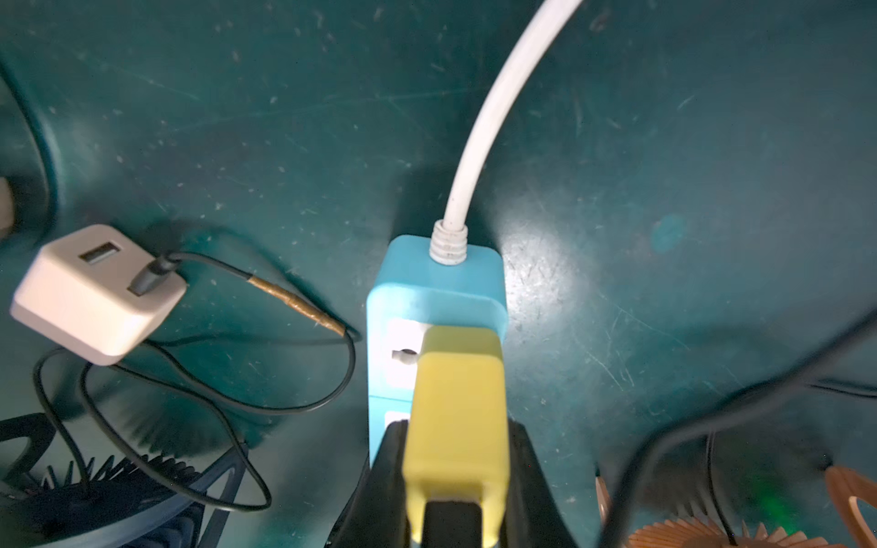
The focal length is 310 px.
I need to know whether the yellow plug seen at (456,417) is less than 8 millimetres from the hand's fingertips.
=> No.
